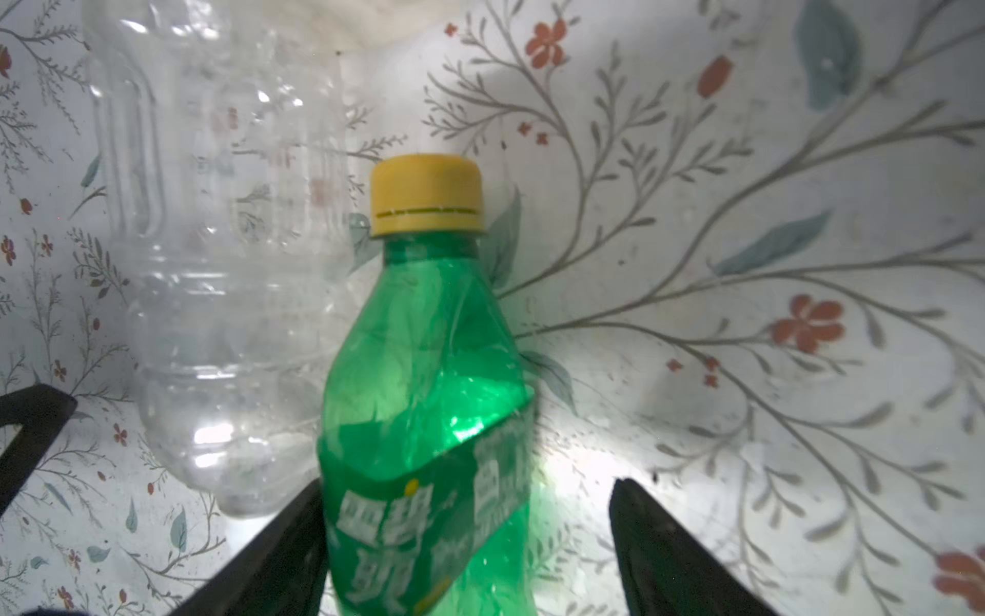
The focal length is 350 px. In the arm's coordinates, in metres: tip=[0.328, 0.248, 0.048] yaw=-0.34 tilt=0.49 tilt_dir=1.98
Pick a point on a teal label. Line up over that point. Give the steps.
Teal label: pixel (412, 524)
Going straight down, the gripper lands at: (471, 497)
Gap right in the image: about -0.005 m
Gap up in the image: about 0.010 m (measured parallel to the ground, though from here the point appears below the landing spot)
Image right, in the arm's axes = (cos(yaw), sin(yaw)) = (cos(-0.34), sin(-0.34)) = (0.943, -0.333)
Image up, in the arm's axes = (-sin(yaw), cos(yaw)) = (0.333, 0.943)
Move = gap right * image right + gap up * image up = -0.005 * (0.943, -0.333) + 0.010 * (0.333, 0.943) = (-0.001, 0.011) m
Target = tip + move = (0.328, 0.248) + (-0.001, 0.011) = (0.327, 0.259) m
Length of the move = sqrt((-0.001)^2 + 0.011^2) = 0.011 m
Lined up already (within 0.02 m)? 0.011 < 0.02, so yes
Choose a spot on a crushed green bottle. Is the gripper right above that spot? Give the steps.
Crushed green bottle: pixel (418, 559)
Going straight down, the gripper lands at: (471, 497)
Gap right in the image: about -0.004 m
Gap up in the image: about 0.002 m
Image right, in the arm's axes = (cos(yaw), sin(yaw)) = (cos(-0.34), sin(-0.34)) = (0.943, -0.333)
Image up, in the arm's axes = (-sin(yaw), cos(yaw)) = (0.333, 0.943)
Move = gap right * image right + gap up * image up = -0.004 * (0.943, -0.333) + 0.002 * (0.333, 0.943) = (-0.003, 0.003) m
Target = tip + move = (0.328, 0.248) + (-0.003, 0.003) = (0.325, 0.251) m
Length of the move = sqrt((-0.003)^2 + 0.003^2) = 0.004 m
Lined up (within 0.02 m)? 0.004 < 0.02, so yes
